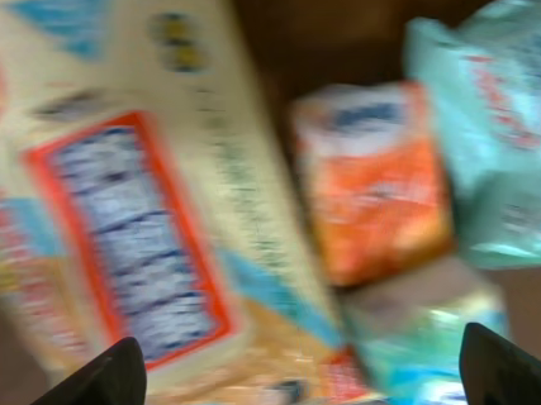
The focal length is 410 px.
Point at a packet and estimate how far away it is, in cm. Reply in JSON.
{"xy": [374, 186], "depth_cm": 15.6}
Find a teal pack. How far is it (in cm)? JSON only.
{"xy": [501, 68], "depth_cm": 15.4}
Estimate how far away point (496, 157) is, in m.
0.161
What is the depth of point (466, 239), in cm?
17.1
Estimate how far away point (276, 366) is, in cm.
14.9
